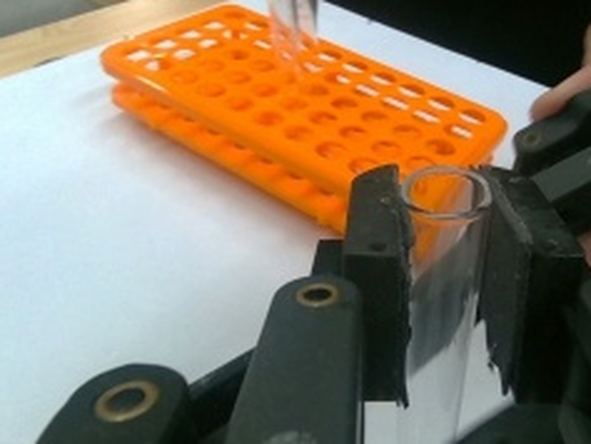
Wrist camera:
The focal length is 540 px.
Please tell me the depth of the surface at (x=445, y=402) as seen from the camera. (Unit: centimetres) ~9.9 cm
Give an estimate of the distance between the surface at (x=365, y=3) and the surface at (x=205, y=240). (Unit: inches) ~43.4 in
